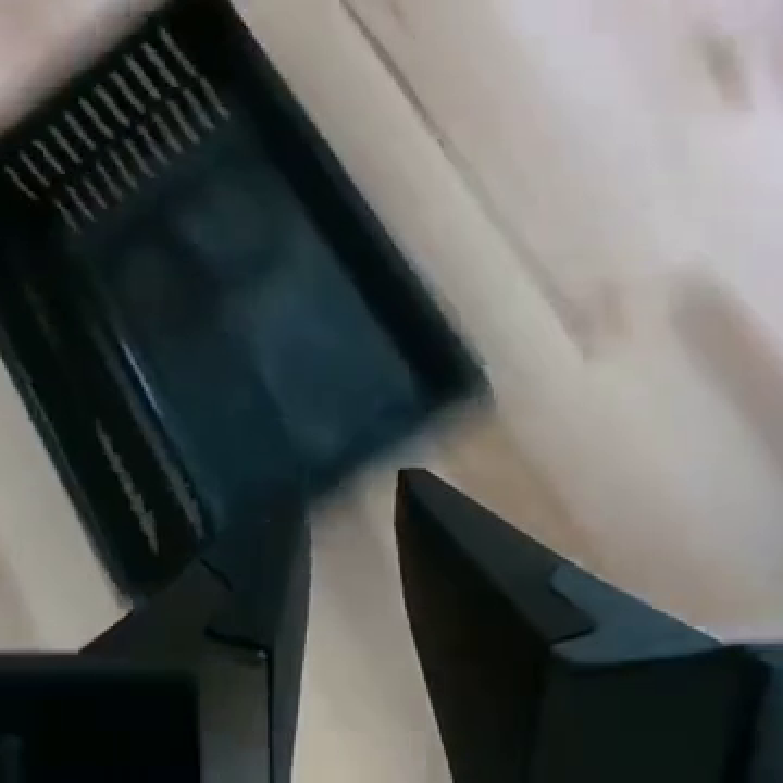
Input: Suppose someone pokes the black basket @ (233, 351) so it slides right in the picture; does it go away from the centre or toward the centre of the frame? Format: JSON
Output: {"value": "toward the centre"}
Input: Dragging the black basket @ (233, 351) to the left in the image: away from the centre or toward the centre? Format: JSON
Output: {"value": "away from the centre"}
